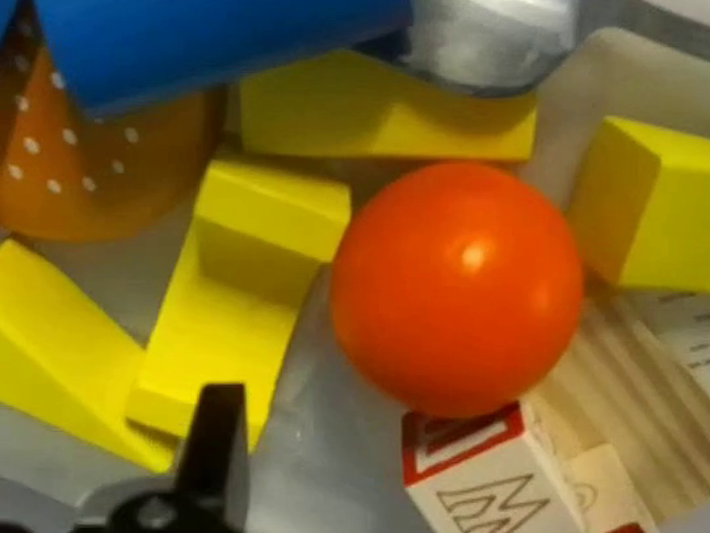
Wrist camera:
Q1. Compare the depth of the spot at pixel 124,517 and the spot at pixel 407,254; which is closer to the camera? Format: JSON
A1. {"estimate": "spot at pixel 124,517"}

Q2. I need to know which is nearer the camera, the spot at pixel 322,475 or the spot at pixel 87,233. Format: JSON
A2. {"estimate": "spot at pixel 87,233"}

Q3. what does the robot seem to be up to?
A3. probably picking up toys

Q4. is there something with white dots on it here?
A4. yes, there is

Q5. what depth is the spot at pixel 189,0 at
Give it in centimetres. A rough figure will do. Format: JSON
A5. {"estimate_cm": 15}

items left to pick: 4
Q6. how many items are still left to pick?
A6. there are 4 items left to pick.

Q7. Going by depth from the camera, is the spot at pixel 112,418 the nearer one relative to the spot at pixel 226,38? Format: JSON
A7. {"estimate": false}

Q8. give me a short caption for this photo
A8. a shiny orange ball sits among yellow blocks and other colorful objects.

